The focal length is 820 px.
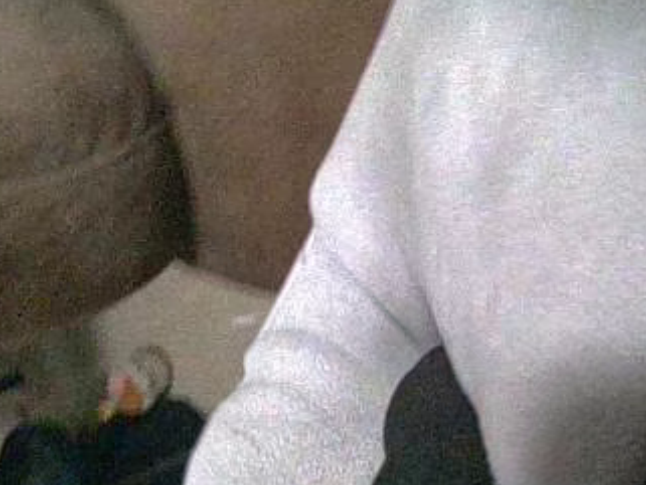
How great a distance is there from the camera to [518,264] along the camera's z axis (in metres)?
0.062

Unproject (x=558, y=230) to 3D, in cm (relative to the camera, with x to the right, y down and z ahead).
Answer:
(1.8, -0.1, 6.0)

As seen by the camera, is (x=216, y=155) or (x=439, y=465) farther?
(x=216, y=155)

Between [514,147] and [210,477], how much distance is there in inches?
2.66

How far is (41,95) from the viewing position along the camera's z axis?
0.402m

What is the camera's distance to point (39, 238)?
386 mm

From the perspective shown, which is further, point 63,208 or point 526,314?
point 63,208

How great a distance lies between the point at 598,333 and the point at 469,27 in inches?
1.22

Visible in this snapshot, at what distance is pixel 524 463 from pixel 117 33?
0.424m

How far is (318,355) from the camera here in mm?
117

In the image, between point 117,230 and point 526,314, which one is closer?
point 526,314

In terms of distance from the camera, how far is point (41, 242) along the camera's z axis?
38.7 cm

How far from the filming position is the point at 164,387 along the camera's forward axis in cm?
114.6

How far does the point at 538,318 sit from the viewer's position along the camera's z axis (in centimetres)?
6.0

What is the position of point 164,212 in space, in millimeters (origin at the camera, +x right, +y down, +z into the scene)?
(-80, -14, 441)

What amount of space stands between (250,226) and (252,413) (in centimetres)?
30.8

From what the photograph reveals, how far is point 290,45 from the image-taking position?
35.2cm

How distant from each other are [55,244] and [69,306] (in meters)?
0.034

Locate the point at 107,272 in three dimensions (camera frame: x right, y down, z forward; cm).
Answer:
(-10.3, 1.6, 41.8)

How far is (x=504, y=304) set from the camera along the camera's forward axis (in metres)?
0.063

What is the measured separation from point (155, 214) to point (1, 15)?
115mm
